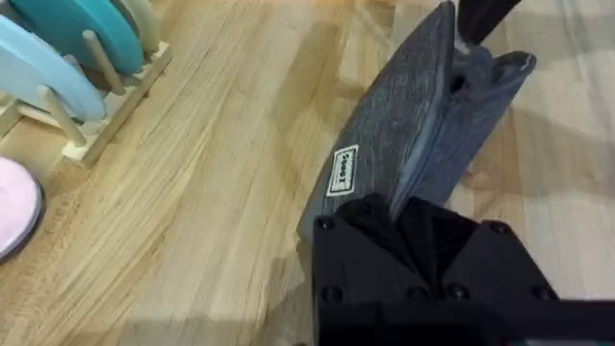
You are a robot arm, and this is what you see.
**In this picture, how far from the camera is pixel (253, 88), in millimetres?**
315 millimetres

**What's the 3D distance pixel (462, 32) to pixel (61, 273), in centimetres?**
29.5 centimetres

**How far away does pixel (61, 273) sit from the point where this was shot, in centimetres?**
22.0 centimetres

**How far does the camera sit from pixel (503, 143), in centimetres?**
33.3 centimetres

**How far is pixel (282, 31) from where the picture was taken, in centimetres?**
35.6 centimetres

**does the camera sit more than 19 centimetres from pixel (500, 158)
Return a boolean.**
true

